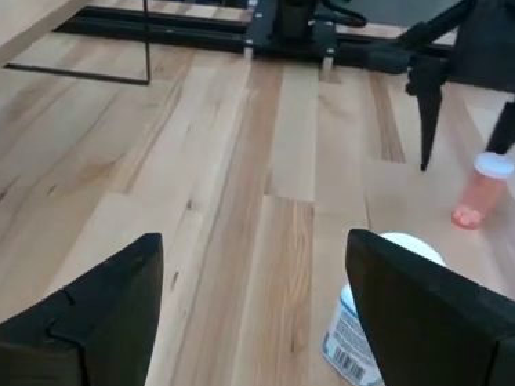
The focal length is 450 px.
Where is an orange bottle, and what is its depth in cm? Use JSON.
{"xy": [494, 167], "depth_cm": 33.1}
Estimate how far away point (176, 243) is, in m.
0.337
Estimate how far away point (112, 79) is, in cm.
54.4
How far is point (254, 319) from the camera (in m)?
0.287
